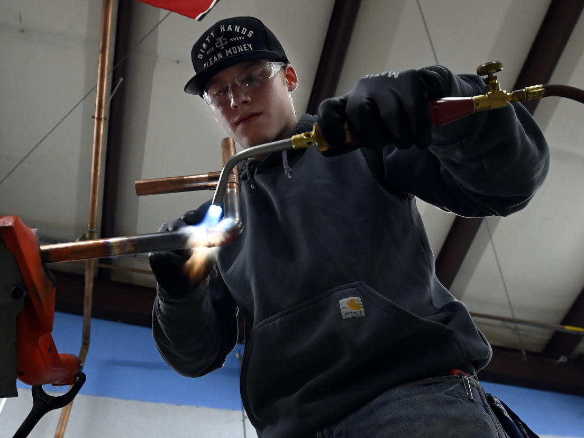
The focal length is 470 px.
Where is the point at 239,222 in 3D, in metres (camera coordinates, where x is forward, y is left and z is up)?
(0.81, 0.09, -0.01)

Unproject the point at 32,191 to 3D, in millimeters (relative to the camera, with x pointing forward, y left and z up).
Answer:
(3296, 1850, 194)

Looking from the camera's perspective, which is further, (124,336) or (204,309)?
(124,336)

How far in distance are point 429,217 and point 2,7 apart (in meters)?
3.12

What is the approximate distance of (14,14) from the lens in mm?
2715

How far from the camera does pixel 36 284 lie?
2.29ft

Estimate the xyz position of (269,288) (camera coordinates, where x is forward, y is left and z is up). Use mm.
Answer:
(866, 42, -129)

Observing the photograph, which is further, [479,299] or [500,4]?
[479,299]

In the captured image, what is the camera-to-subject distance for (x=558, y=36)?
2878 millimetres

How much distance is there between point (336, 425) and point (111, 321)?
288 centimetres

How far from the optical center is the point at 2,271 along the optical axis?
683 mm

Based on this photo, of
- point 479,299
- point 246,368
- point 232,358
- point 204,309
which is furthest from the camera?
point 479,299

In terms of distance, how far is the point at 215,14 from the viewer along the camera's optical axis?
284 cm

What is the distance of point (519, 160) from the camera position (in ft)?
2.45

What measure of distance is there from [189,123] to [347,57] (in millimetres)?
1119

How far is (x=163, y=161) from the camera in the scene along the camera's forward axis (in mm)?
3231

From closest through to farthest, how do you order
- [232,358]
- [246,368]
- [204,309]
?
1. [246,368]
2. [204,309]
3. [232,358]

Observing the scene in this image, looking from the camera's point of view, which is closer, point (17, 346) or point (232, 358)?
point (17, 346)

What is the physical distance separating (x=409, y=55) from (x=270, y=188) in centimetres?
236

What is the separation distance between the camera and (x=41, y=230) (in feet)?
11.4

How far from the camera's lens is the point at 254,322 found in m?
0.89

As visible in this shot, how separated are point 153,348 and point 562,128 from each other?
309 cm

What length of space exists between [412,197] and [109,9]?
1.79 metres
